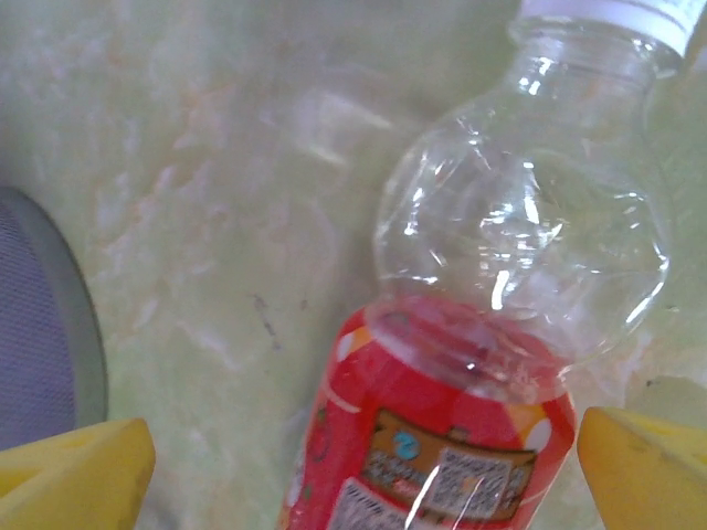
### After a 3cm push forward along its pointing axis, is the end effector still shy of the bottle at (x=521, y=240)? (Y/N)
Y

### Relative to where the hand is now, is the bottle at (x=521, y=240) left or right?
right

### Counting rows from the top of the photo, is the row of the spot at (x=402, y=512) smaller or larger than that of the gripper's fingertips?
larger

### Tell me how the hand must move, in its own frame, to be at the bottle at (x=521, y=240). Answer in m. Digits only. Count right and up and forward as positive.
0.045, 0.028, 0.044

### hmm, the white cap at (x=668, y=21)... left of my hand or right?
right

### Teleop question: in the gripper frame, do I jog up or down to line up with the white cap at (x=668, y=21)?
up

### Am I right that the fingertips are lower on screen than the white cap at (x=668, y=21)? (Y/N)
Y

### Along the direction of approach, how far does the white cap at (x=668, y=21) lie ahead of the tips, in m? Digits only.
0.045

